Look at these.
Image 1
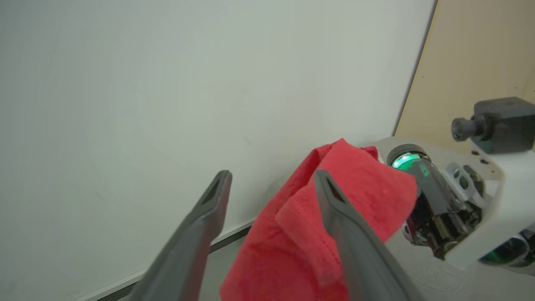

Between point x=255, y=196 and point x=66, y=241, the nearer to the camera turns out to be point x=66, y=241.
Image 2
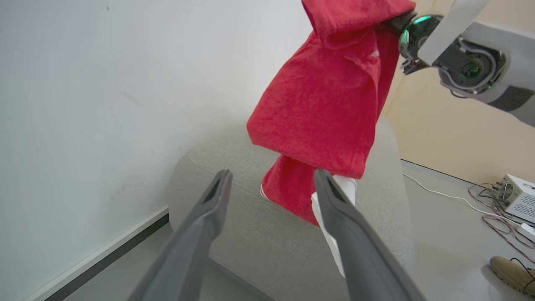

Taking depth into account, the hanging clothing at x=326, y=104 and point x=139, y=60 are 16.9 in apart.
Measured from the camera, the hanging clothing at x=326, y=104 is 9.4 in away.
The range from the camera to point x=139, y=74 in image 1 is 17.5 in.
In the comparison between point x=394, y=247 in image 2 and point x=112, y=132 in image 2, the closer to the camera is point x=394, y=247 in image 2.
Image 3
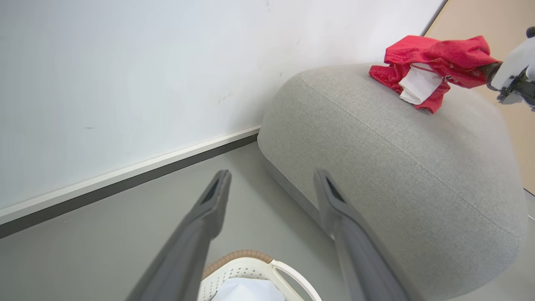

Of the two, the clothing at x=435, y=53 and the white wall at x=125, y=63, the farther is the clothing.
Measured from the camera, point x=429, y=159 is 13.7 in away.
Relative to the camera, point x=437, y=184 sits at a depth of 13.0 in.
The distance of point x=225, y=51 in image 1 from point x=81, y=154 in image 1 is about 16.7 in.
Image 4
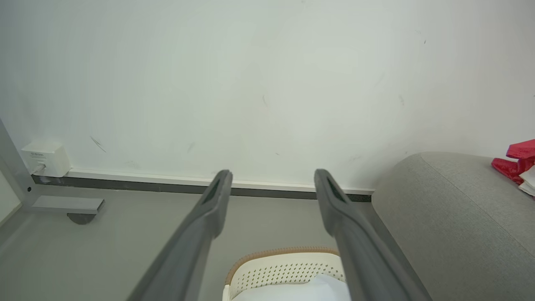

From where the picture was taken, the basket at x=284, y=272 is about 19.1 in away.
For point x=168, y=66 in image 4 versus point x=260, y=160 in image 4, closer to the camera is point x=168, y=66 in image 4.
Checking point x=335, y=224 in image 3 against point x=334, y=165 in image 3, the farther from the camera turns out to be point x=334, y=165 in image 3.
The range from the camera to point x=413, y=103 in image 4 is 25.4 in.
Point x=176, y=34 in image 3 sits 14.0 in from the camera.
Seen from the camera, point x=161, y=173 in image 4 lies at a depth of 27.1 in.
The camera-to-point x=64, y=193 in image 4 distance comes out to 24.9 in.
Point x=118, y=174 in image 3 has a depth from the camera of 17.9 in.
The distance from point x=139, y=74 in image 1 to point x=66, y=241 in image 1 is 16.9 in.
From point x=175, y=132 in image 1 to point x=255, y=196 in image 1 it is 16.3 in.
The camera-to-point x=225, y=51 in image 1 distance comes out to 21.6 in.
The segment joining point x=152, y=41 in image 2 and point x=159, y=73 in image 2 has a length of 2.7 in.
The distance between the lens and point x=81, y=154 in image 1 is 16.7 in.
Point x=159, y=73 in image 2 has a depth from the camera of 19.2 in.
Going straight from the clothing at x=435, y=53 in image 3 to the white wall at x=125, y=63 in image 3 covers 22.6 in.
